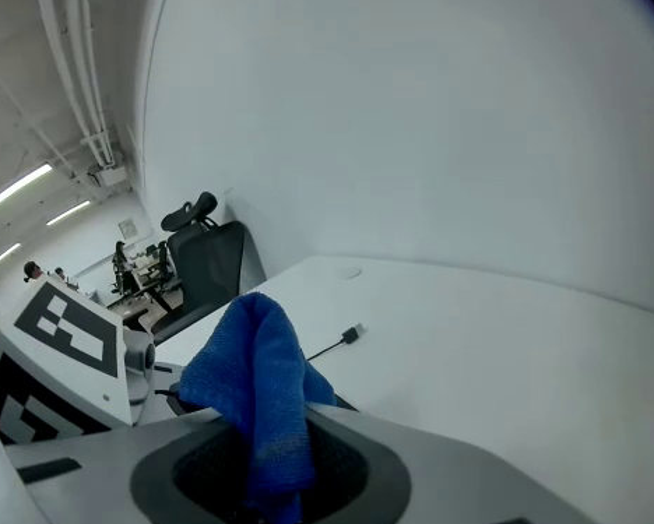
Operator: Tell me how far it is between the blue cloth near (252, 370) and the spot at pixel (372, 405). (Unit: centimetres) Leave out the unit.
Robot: 15
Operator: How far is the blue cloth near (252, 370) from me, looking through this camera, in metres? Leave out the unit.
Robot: 0.09
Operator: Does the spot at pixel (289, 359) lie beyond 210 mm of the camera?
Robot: No
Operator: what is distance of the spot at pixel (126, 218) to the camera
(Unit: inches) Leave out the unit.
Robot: 118
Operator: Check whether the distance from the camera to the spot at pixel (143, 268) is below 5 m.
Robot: Yes
